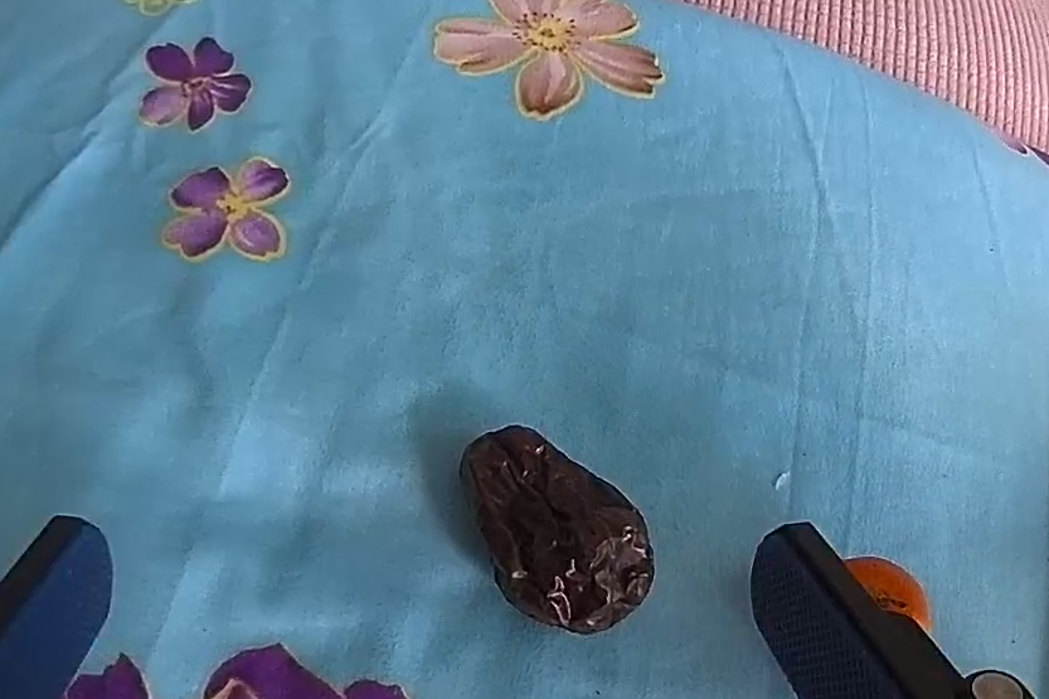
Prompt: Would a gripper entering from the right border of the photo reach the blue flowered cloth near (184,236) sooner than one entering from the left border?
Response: No

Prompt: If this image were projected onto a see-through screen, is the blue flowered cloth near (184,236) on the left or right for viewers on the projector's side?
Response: Left

